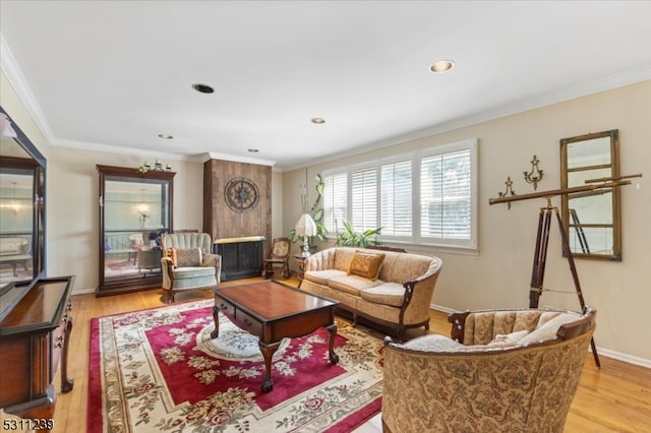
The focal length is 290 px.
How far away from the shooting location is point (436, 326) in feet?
11.4

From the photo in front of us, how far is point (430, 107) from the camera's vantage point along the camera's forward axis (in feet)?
10.9

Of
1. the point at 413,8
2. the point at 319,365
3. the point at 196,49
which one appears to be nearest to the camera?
the point at 413,8

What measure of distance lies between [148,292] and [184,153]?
8.73 feet

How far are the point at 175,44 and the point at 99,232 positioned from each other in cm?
421

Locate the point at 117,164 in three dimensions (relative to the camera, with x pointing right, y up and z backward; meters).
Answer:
(-3.74, 0.94, -5.25)

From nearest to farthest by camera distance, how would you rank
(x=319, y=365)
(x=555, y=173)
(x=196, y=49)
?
(x=196, y=49) < (x=319, y=365) < (x=555, y=173)

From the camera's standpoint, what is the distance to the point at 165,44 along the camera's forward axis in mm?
2105

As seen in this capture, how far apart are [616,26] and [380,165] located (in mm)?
3146

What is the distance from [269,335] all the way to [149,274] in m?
4.06

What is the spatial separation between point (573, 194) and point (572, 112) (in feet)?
2.72

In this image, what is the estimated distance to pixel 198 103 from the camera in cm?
319

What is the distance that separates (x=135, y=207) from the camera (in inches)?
203

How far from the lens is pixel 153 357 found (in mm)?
2701

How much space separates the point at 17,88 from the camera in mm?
2637

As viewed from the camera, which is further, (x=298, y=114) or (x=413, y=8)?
(x=298, y=114)

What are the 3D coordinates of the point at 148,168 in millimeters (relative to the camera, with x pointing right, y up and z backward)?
(-3130, 852, -5152)

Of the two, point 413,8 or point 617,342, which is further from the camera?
point 617,342

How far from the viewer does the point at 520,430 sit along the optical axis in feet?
3.89

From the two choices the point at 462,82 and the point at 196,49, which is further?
the point at 462,82

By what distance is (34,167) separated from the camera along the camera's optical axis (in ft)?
9.37

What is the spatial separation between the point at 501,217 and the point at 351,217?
2594 millimetres

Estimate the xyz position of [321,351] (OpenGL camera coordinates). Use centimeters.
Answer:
(-3, -130, -282)
